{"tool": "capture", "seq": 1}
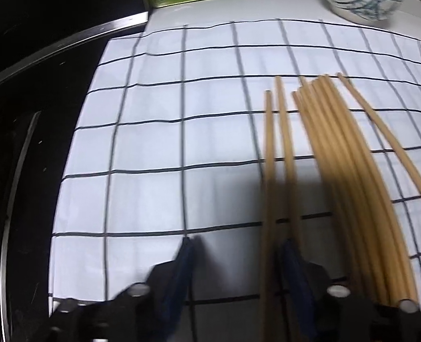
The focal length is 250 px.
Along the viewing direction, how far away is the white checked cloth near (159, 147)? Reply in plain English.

Roughly 0.158m from the viewpoint.

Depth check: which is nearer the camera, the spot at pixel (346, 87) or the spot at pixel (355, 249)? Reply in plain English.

I'd say the spot at pixel (355, 249).

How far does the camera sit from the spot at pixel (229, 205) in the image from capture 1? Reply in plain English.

Roughly 0.137m from the viewpoint.

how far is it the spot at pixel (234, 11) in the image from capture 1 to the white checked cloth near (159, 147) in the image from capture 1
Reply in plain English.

Best guess: 0.218m.

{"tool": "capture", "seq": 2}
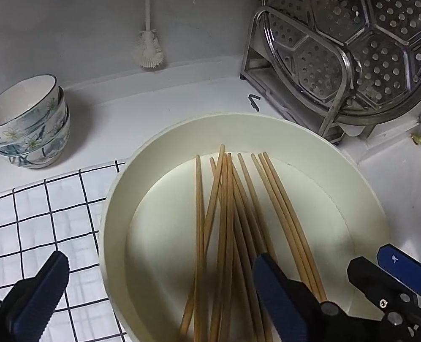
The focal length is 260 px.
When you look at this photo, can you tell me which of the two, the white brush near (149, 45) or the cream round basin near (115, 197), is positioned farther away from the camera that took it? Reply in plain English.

The white brush, I'd say.

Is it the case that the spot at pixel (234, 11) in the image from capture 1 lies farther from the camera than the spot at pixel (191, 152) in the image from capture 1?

Yes

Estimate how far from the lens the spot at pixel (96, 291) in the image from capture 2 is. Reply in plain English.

0.226m or so.

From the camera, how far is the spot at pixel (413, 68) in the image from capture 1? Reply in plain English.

It's roughly 0.188m from the lens.

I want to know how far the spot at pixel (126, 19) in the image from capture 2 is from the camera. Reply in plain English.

About 0.328m.

